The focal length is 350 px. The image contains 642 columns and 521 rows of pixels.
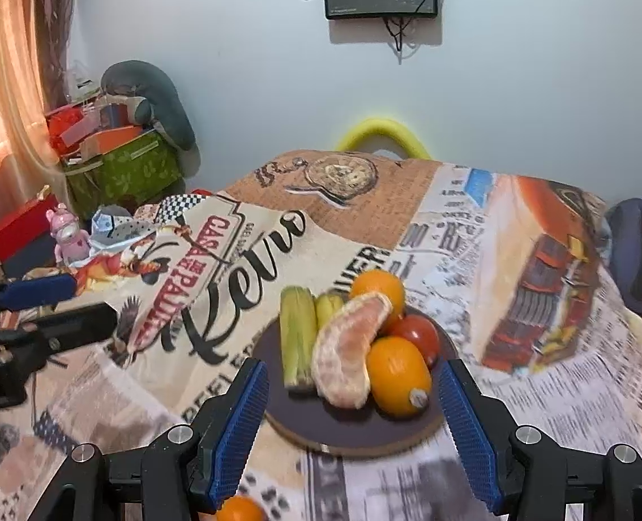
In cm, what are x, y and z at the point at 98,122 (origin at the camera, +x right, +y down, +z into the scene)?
(-101.6, -63.3, 126.3)

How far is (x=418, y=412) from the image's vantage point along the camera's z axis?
26.6 centimetres

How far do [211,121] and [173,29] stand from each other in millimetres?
521

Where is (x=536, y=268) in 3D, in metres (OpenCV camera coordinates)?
(0.273, 0.008, 0.386)

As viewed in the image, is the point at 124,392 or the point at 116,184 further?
the point at 116,184

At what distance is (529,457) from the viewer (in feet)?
0.194

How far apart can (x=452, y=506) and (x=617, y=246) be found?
50.06 inches

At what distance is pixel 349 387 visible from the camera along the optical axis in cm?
25.0

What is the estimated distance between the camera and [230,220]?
21.46 inches

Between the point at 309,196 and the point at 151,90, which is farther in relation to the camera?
the point at 151,90

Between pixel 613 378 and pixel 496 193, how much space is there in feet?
1.152

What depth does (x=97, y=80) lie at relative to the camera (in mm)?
1512

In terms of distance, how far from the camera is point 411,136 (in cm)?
125.4

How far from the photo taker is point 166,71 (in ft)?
4.574

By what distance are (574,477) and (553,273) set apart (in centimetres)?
40.6

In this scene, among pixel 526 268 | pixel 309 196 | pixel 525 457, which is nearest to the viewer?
pixel 525 457

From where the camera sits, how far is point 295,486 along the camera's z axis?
0.225m

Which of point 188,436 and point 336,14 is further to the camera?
point 336,14

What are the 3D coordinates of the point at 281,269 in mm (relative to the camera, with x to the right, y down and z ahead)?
(-52, 12, 459)

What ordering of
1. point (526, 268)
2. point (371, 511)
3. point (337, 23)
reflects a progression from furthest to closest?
1. point (337, 23)
2. point (526, 268)
3. point (371, 511)

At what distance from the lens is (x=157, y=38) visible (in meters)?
1.304

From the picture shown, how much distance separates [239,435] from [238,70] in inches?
60.63

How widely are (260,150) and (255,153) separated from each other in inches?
1.15
